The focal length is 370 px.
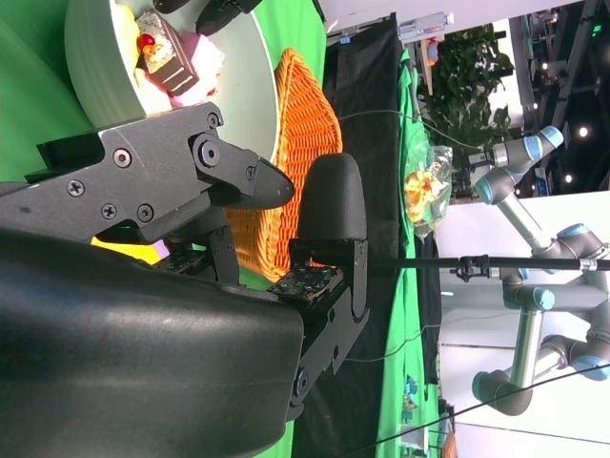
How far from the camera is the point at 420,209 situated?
1.074 m

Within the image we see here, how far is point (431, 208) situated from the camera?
108.0cm

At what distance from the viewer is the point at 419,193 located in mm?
1055

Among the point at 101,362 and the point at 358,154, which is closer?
the point at 101,362

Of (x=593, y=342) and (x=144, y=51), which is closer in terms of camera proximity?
(x=144, y=51)

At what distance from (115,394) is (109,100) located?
215 mm

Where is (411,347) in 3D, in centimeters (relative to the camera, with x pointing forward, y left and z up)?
(96.9, -26.7, -31.4)

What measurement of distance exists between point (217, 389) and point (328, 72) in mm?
1283

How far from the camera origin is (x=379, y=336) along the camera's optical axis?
0.891 meters

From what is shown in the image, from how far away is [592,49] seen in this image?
4.887 metres

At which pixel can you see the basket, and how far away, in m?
(300, 125), 0.569 m

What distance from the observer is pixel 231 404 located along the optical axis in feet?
0.268

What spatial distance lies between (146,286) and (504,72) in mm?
5370

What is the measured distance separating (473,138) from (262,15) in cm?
442.6

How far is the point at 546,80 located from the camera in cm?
511.8

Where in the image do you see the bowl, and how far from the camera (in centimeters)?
[96, 67], 22.0 centimeters

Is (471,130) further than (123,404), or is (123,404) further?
(471,130)

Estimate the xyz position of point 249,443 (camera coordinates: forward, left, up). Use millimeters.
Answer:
(87, 14, -51)

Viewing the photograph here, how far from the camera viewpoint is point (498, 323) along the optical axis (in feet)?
5.460
